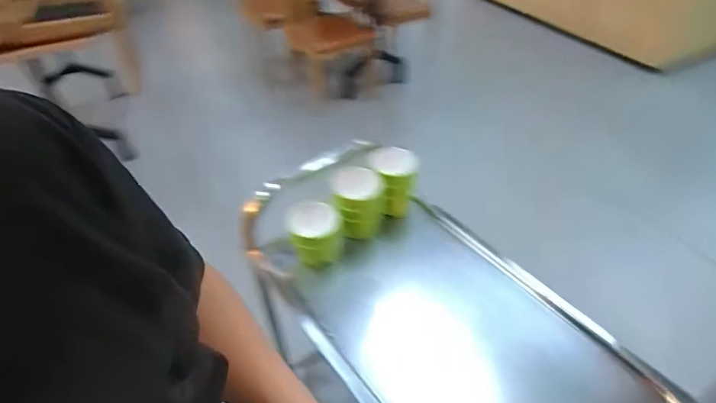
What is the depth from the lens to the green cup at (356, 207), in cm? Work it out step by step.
Edges: (356, 166), (356, 239)
Real size parallel to the image plane ≈ 17.3 cm
Size in the image = 239 - 166 = 73 px
Focal length ≈ 450 px
Depth = focal length × real size / size in the image = 450 × 17.3 / 73 = 106.6 cm
